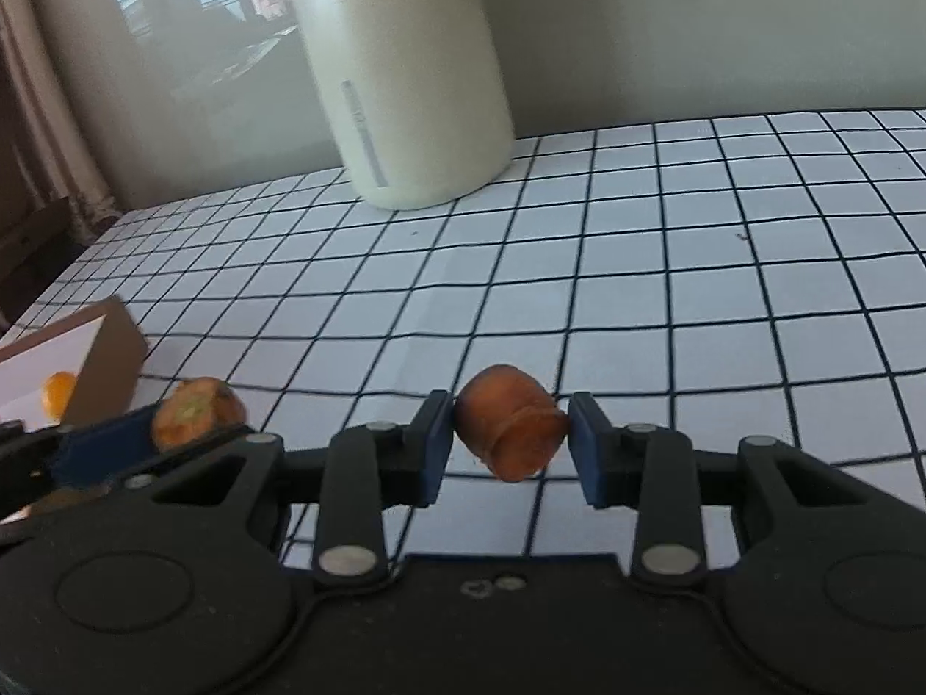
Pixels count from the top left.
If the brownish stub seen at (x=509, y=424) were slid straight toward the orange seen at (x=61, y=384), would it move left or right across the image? Left.
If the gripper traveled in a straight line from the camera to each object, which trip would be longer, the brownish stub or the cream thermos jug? The cream thermos jug.
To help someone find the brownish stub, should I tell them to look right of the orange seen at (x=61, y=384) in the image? Yes.
